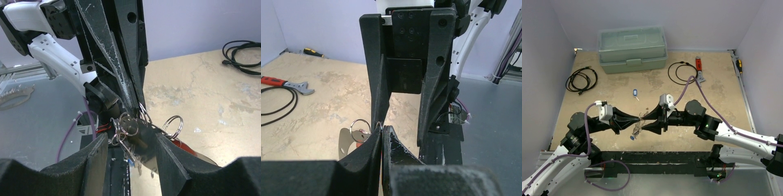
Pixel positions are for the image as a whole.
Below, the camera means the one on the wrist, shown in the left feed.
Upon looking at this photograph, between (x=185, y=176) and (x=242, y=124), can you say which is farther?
(x=242, y=124)

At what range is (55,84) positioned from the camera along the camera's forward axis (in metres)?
0.690

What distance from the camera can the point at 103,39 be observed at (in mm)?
146

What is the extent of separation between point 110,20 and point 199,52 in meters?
0.627

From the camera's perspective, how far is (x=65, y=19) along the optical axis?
0.259 m

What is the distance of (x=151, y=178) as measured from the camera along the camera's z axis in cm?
39.0

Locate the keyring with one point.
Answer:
[173,123]

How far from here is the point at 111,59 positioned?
0.145m

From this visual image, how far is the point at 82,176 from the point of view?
8.3 centimetres

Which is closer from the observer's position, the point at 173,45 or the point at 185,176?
the point at 185,176

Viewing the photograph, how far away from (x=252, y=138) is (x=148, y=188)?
269mm

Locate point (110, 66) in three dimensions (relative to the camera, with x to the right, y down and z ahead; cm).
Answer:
(-2.0, -3.1, 17.6)

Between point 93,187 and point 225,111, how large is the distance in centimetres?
46.7

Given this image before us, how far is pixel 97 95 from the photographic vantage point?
1.320ft

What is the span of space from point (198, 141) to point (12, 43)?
53.9cm

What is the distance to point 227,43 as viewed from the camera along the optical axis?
65.2 centimetres

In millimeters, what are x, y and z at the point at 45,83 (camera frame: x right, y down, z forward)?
(-334, -55, 702)

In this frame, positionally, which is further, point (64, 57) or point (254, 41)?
point (254, 41)
